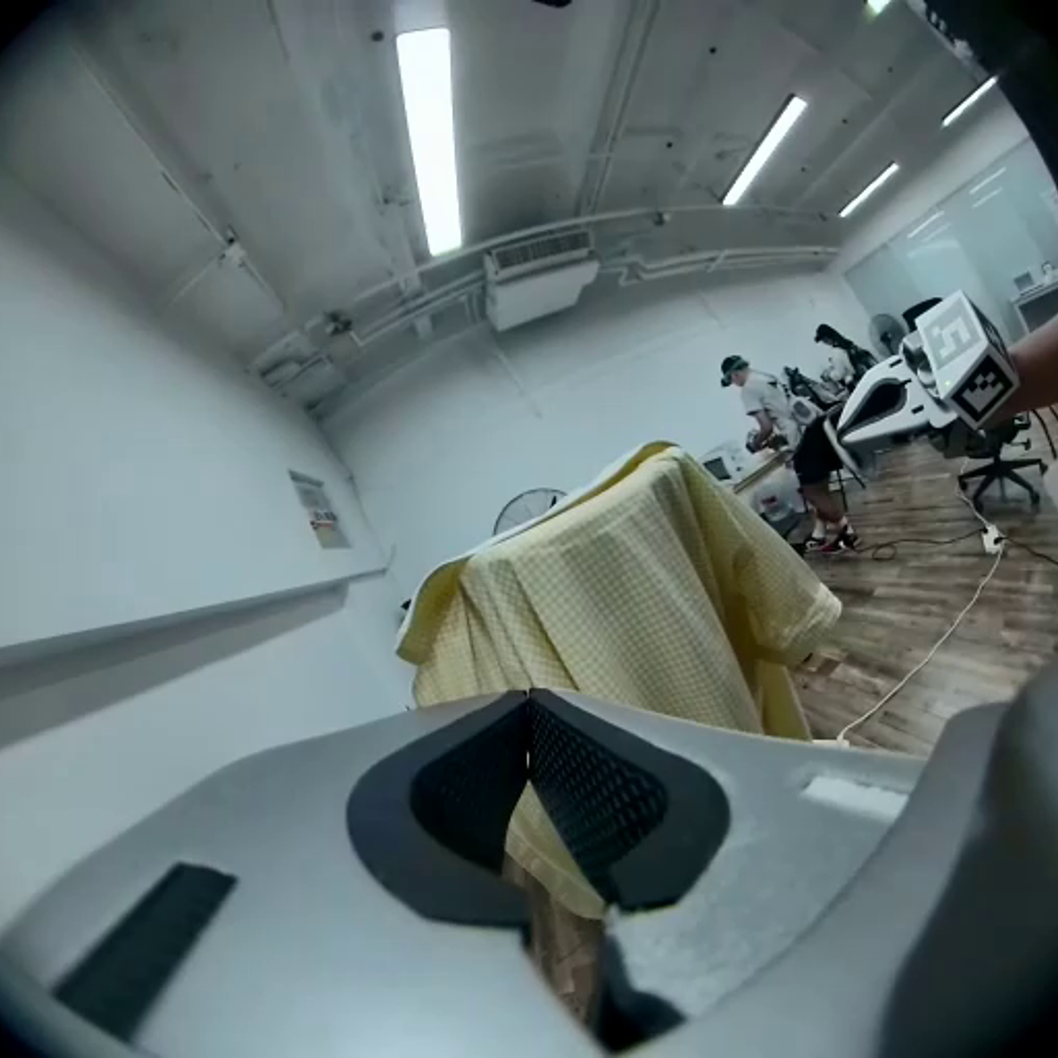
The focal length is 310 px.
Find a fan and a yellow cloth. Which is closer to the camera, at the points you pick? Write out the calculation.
Fan: at (534, 501), depth ≈ 251.6 cm
Yellow cloth: at (629, 589), depth ≈ 24.2 cm
Depths: 24.2 < 251.6
Closer to the camera: yellow cloth
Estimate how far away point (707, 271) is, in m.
3.278
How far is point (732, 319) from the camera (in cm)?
325.2
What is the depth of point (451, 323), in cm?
273.2
